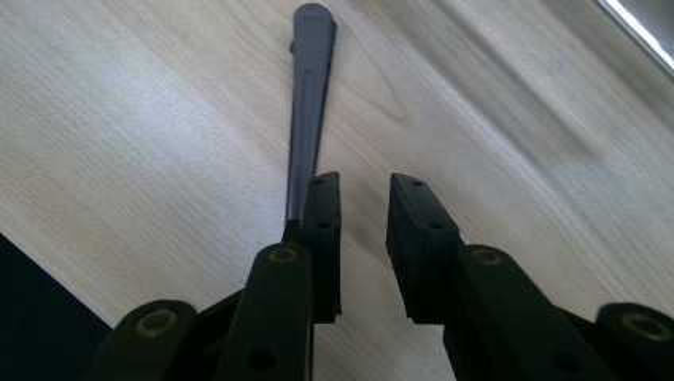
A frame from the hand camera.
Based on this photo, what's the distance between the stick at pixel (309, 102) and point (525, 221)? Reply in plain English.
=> As the crow flies, the stick at pixel (309, 102) to point (525, 221) is 3.4 in.
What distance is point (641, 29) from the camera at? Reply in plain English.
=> The distance between the lens and point (641, 29) is 4.4 in.
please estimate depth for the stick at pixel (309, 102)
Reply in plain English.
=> The distance between the lens and the stick at pixel (309, 102) is 4.5 in.
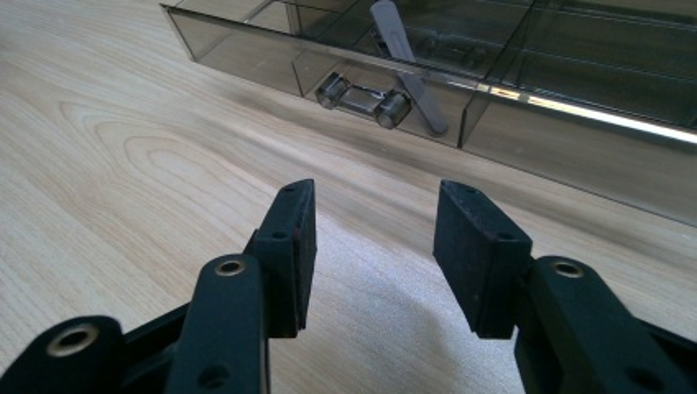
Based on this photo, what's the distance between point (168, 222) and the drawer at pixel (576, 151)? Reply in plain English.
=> As the crow flies, point (168, 222) to the drawer at pixel (576, 151) is 6.1 in.
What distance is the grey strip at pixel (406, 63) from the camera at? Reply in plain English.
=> The distance between the lens and the grey strip at pixel (406, 63) is 4.5 in.
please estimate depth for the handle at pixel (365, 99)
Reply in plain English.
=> The distance between the lens and the handle at pixel (365, 99) is 5.0 in.
